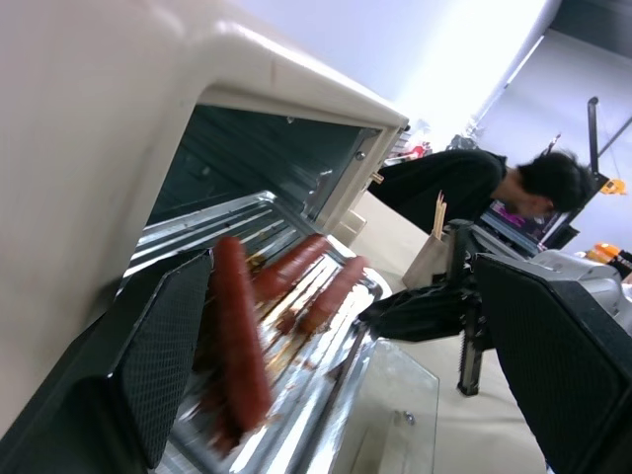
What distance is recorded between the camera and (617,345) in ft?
0.198

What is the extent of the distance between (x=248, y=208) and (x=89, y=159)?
23.2 cm

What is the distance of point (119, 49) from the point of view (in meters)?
0.063

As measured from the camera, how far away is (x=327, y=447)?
0.617 ft

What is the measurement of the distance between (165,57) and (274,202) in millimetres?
257

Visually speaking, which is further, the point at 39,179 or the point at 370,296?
the point at 370,296

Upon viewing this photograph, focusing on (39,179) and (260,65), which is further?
(260,65)

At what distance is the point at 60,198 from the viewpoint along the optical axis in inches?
2.73

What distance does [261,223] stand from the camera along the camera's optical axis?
0.298 meters

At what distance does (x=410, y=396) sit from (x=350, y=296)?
10.6 centimetres

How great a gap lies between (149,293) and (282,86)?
0.070m

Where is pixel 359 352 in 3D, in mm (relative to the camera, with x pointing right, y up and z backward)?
(29, -74, -254)

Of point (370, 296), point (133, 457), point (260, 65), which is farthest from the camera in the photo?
point (370, 296)

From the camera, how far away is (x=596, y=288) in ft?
0.861

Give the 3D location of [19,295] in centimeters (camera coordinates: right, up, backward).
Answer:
(-5.8, -1.1, -7.6)

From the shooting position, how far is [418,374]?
1.148 feet

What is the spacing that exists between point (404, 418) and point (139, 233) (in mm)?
271

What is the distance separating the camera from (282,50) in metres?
0.104

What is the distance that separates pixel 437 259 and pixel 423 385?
15.8cm

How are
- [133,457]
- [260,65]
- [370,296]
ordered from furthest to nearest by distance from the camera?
1. [370,296]
2. [260,65]
3. [133,457]

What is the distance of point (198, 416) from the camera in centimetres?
16.0

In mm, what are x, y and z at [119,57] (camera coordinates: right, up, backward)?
(-32, 30, -64)
